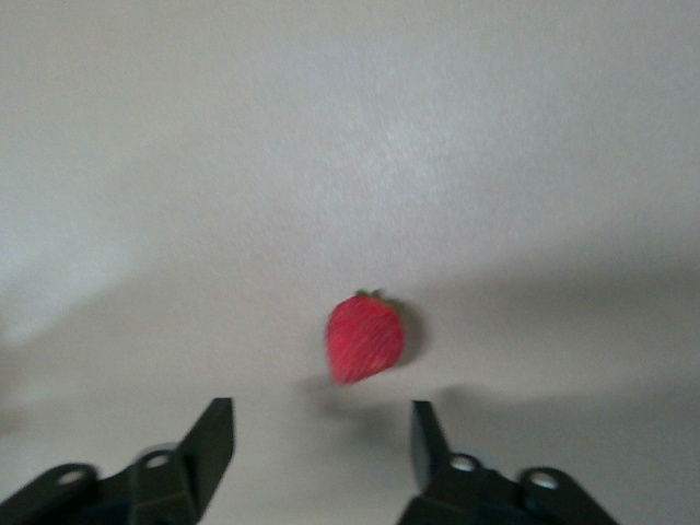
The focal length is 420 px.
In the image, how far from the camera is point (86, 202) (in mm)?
229

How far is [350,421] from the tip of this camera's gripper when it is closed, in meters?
0.031

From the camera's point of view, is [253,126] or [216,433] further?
[253,126]

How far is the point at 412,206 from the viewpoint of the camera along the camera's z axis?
0.173 m

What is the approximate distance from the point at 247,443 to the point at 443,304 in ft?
0.398

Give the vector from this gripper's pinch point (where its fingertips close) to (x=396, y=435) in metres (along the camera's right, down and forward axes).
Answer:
(0.030, 0.015, 0.021)

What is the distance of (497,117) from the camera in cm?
15.9

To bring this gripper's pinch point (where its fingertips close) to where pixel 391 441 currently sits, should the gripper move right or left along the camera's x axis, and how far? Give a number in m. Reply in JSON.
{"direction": "right", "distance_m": 0.028}

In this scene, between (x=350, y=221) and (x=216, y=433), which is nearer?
(x=216, y=433)

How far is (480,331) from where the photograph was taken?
169 millimetres

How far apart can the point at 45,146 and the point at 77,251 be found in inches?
2.43

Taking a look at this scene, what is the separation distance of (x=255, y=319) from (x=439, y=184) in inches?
4.14

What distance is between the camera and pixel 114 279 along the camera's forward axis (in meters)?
0.228

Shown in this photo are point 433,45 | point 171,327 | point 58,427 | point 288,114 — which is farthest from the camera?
point 58,427

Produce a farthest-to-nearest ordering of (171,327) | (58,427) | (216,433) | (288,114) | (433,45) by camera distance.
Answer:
1. (58,427)
2. (171,327)
3. (288,114)
4. (433,45)
5. (216,433)

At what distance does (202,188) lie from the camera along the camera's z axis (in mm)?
204

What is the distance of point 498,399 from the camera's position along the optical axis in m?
0.169

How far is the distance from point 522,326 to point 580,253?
3.5 centimetres

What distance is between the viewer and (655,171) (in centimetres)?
14.4

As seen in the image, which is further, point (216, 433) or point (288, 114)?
point (288, 114)

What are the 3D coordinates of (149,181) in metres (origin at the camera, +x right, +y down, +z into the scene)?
(-0.104, -0.042, 0.214)

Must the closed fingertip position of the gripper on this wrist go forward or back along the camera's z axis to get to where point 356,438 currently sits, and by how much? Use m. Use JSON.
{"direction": "forward", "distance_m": 0.027}

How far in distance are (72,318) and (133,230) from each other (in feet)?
0.232

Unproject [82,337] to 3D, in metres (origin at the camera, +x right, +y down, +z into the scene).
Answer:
(-0.155, 0.042, 0.240)

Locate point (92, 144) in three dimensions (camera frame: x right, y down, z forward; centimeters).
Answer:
(-13.9, -6.4, 22.4)

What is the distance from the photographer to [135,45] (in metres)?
0.209

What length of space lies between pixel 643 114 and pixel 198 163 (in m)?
0.184
